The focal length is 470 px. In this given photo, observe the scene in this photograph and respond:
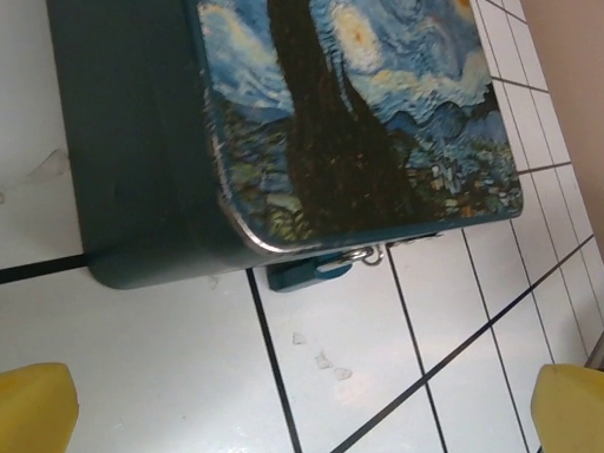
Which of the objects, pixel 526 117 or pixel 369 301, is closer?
pixel 369 301

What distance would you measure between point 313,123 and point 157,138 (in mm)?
37

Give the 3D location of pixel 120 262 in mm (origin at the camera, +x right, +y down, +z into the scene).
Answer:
(-50, 10, 127)

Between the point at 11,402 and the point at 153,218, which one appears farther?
the point at 153,218

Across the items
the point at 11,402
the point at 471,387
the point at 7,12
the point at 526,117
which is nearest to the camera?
the point at 11,402

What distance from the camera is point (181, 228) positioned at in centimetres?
10.0

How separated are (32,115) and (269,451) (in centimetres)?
13.9

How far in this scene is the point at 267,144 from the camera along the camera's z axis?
0.100m

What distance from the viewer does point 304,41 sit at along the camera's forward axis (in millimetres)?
118

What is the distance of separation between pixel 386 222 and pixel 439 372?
174 mm

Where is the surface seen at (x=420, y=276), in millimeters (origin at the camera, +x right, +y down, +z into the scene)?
(70, 29, 277)

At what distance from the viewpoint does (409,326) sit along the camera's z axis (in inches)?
10.10

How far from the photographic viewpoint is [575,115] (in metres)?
0.656

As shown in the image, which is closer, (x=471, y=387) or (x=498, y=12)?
(x=471, y=387)

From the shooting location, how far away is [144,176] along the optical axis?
0.109m

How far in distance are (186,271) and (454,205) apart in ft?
0.303

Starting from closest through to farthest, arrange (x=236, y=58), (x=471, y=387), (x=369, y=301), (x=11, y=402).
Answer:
1. (x=11, y=402)
2. (x=236, y=58)
3. (x=369, y=301)
4. (x=471, y=387)

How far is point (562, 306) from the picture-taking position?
1.490 ft

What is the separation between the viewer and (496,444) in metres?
0.294

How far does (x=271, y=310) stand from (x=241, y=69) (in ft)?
0.366

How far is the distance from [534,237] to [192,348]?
385 millimetres

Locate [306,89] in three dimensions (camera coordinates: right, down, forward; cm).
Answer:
(0.1, -3.4, 11.4)

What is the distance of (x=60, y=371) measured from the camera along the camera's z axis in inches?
3.59
